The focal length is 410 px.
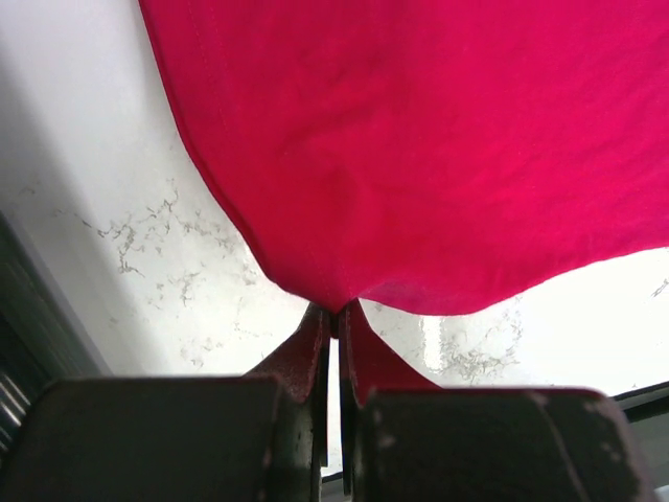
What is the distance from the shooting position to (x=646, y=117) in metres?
0.189

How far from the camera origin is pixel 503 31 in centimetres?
16.0

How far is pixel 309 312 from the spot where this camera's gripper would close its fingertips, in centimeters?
2.7

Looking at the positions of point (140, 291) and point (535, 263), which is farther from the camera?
point (535, 263)

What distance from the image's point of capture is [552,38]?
164mm

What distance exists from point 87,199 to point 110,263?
3.0 cm

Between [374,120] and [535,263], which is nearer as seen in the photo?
[374,120]

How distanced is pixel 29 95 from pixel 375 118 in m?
0.127

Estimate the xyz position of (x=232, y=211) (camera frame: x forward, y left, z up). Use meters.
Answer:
(0.169, 0.045, 0.017)

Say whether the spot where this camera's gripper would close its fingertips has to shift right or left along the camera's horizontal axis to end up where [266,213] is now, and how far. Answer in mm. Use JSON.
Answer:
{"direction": "left", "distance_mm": 29}

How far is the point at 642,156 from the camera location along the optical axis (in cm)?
20.0

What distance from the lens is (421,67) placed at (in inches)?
6.34

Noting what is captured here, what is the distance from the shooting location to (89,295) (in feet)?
0.610

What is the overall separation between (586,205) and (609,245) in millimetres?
33

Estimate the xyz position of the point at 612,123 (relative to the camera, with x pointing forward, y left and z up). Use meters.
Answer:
(0.188, -0.126, 0.060)

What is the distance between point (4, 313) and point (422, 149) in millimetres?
172

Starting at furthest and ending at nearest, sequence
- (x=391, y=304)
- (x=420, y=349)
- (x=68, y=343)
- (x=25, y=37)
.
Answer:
(x=420, y=349)
(x=391, y=304)
(x=68, y=343)
(x=25, y=37)

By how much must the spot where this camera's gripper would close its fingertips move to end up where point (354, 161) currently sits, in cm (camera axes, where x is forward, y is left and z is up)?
(2.5, -0.8, 5.7)

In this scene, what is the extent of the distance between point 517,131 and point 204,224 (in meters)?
0.145

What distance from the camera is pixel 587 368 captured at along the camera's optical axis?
283 mm

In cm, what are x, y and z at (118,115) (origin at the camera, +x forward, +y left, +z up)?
(15.2, 8.3, 5.1)

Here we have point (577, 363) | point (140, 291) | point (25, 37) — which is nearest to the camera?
point (25, 37)

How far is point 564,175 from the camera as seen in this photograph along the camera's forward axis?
198mm

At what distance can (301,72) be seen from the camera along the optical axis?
15.5 cm

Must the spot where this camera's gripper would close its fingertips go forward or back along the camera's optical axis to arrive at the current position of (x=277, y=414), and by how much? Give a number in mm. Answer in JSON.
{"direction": "back", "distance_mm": 114}

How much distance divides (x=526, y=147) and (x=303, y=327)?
141 millimetres

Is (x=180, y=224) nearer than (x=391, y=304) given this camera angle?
Yes
